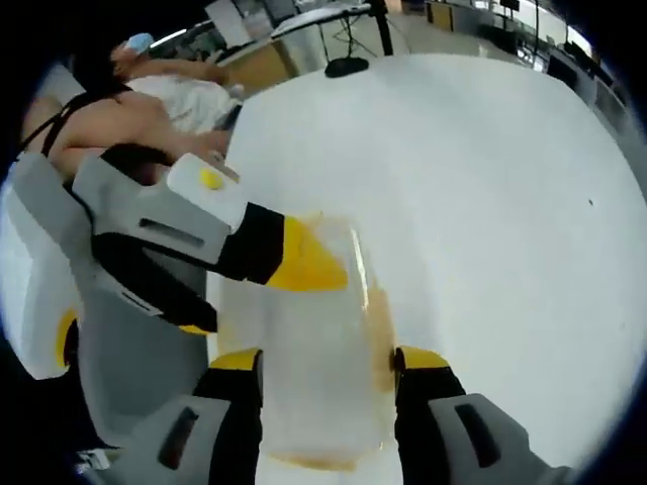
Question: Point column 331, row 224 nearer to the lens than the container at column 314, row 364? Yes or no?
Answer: no

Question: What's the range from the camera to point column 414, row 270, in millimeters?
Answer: 188 mm

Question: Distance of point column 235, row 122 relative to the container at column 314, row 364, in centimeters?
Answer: 73.7 cm

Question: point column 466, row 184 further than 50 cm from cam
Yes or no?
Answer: no

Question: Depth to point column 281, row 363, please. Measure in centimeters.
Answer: 19.3 cm

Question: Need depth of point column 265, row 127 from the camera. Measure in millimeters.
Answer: 342 mm

